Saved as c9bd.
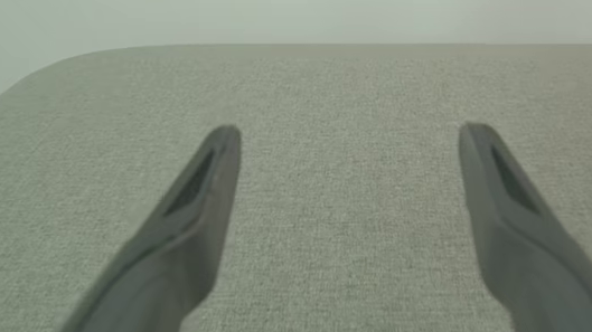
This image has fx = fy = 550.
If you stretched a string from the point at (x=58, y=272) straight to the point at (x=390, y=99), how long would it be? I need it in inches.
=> 9.1 inches
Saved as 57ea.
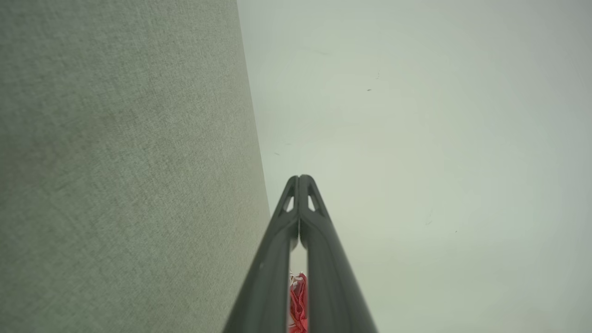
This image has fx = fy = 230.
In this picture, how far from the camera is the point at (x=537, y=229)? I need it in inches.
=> 19.9 inches
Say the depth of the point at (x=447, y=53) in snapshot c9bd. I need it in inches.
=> 17.8 inches
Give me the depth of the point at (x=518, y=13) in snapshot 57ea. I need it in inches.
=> 13.3 inches
